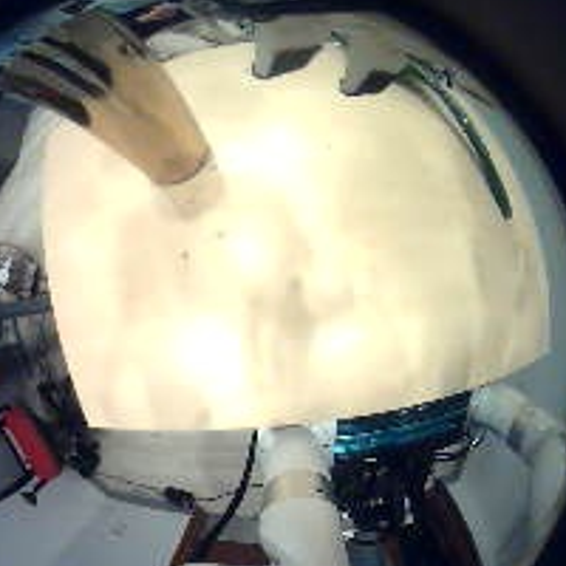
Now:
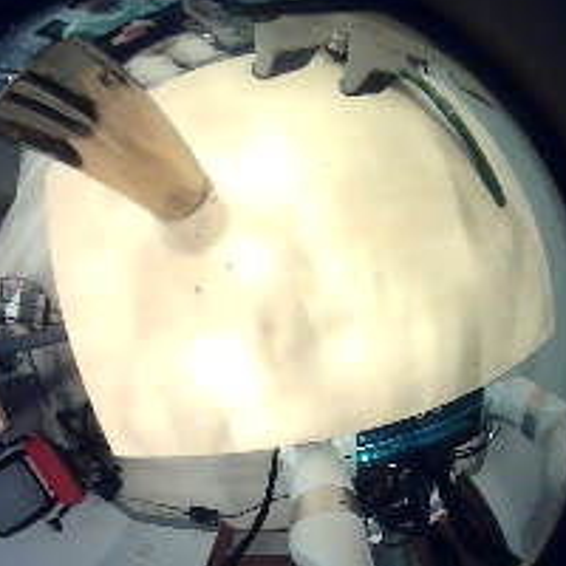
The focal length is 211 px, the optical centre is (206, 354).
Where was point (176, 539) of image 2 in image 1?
[152, 519]
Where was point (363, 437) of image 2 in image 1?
[343, 426]
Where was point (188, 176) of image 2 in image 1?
[189, 144]
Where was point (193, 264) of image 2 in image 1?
[185, 231]
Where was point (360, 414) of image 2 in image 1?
[345, 403]
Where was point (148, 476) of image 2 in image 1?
[126, 455]
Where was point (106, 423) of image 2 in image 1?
[82, 391]
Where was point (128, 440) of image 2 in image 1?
[104, 410]
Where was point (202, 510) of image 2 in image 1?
[177, 492]
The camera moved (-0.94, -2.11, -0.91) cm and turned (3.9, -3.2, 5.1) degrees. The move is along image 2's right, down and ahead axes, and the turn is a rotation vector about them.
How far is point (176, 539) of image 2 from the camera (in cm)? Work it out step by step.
In image 1: (152, 519)
Lens distortion: too large to triangulate
Depth ≈ 131.4 cm
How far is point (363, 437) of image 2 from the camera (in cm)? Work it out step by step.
In image 1: (343, 426)
Lens distortion: too large to triangulate
Depth ≈ 31.3 cm
